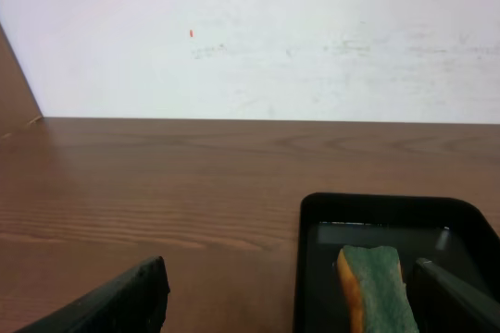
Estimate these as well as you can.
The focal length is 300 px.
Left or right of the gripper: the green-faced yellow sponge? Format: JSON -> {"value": "right"}
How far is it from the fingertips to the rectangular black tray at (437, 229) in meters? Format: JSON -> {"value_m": 0.297}
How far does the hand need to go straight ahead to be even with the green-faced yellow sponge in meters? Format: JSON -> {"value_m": 0.122}
